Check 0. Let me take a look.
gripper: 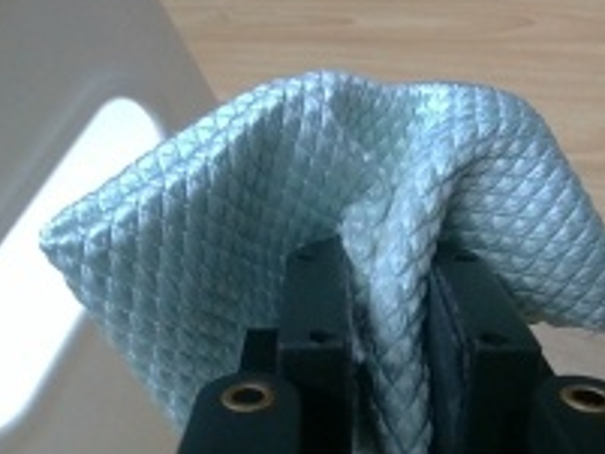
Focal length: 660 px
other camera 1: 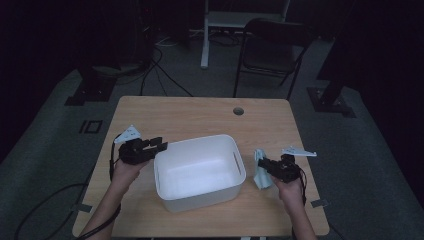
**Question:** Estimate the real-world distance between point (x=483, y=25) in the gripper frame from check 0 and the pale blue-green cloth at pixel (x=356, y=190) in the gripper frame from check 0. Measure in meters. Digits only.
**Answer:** 0.229

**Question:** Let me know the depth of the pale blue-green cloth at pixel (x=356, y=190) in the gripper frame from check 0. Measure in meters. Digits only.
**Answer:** 0.108

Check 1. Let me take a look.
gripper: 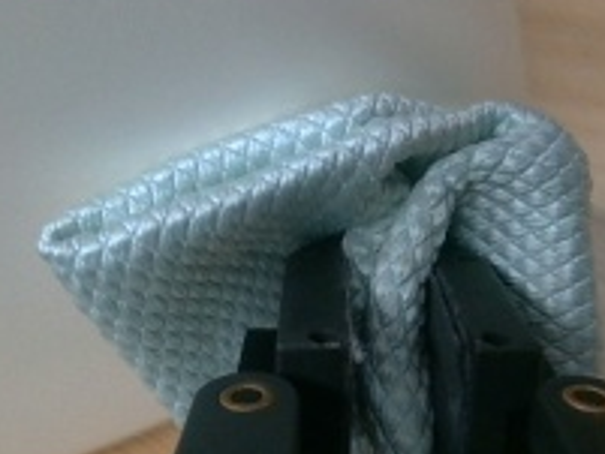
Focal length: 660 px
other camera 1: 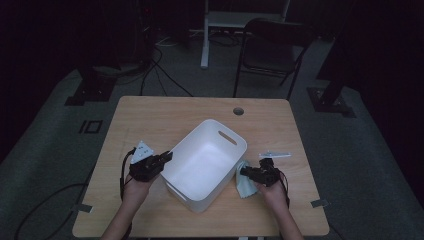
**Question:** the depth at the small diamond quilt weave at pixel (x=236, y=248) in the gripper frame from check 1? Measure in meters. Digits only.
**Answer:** 0.095

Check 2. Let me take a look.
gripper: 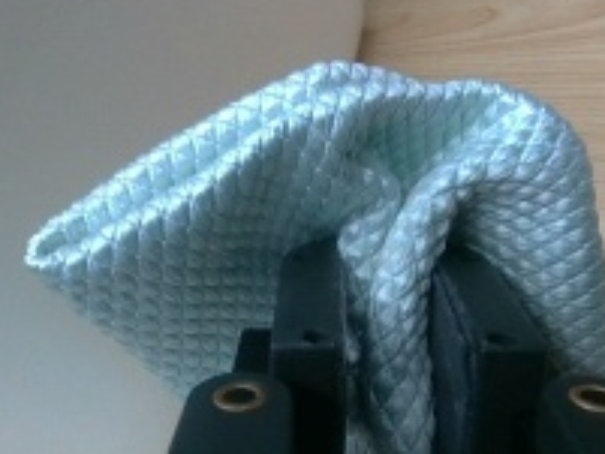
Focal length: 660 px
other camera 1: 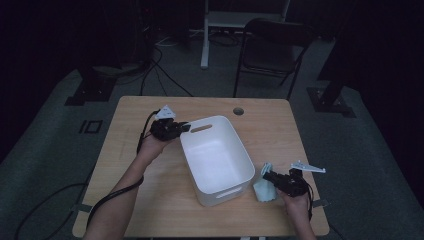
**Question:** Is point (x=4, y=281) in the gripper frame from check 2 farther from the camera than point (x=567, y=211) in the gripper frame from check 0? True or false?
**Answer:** true

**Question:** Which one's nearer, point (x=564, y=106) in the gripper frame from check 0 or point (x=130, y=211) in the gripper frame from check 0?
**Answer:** point (x=130, y=211) in the gripper frame from check 0

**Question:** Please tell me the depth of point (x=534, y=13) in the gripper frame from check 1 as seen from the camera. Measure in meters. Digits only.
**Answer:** 0.193

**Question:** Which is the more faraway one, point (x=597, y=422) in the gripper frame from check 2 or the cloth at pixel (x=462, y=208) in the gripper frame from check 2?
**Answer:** cloth at pixel (x=462, y=208) in the gripper frame from check 2

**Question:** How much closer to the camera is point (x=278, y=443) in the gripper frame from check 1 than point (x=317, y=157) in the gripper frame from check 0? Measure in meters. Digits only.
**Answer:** 0.039

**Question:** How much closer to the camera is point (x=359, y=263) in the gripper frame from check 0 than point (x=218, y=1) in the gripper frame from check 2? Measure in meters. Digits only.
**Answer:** 0.118

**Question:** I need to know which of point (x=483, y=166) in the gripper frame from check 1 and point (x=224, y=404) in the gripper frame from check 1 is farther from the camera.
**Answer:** point (x=483, y=166) in the gripper frame from check 1

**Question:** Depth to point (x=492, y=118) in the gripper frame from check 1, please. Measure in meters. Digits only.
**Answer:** 0.099

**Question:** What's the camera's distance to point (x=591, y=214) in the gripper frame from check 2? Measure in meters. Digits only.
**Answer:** 0.092

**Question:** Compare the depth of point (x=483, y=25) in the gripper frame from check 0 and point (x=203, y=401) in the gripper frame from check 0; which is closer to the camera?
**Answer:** point (x=203, y=401) in the gripper frame from check 0

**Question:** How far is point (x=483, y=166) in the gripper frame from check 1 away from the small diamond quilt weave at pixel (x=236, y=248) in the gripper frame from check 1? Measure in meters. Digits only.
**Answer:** 0.038

